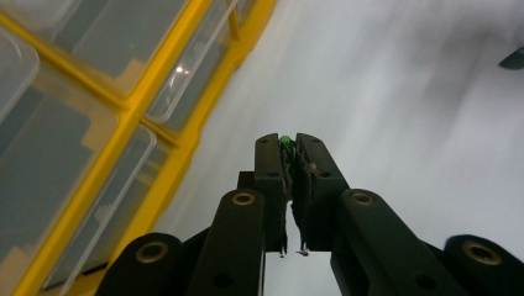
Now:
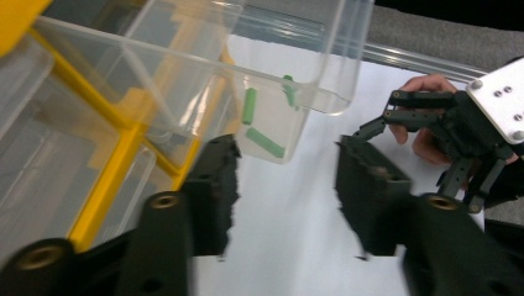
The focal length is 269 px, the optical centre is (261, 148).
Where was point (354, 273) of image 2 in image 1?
[407, 161]
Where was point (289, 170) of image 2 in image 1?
[347, 35]
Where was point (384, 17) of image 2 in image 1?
out of view
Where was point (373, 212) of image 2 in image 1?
on the gripper
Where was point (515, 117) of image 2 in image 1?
out of view
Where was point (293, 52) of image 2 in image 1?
out of view
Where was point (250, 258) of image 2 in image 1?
[285, 125]
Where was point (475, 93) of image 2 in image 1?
out of view
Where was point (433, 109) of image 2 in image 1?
out of view
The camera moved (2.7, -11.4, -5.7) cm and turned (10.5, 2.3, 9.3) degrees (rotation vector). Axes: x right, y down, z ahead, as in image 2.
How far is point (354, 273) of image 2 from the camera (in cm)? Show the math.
Same point in image 1: (407, 161)
Lens distortion: small
With the camera's turn undone = (407, 161) rotated by (-10.5, -2.3, -9.3) degrees = (400, 187)
Disparity in y = 187 − 273 = -86 px
Pixels from centre = 187 − 148 = 39 px
Depth = (focal length × move down − pixels from centre × move ahead) ÷ disparity = (269 × (-11.4) − 39 × (-5.7)) ÷ (-86) = (-3066.6 − (-222.3)) ÷ (-86) = -2844.3 ÷ (-86) = 33.1 cm
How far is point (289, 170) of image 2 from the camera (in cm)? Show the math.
Same point in image 1: (347, 35)
Lens distortion: small
With the camera's turn undone = (347, 35) rotated by (-10.5, -2.3, -9.3) degrees = (316, 80)
Disparity in y = 80 − 170 = -90 px
Pixels from centre = 80 − 148 = -68 px
Depth = (focal length × move down − pixels from centre × move ahead) ÷ disparity = (269 × (-11.4) − (-68) × (-5.7)) ÷ (-90) = (-3066.6 − 387.6) ÷ (-90) = -3454.2 ÷ (-90) = 38.4 cm
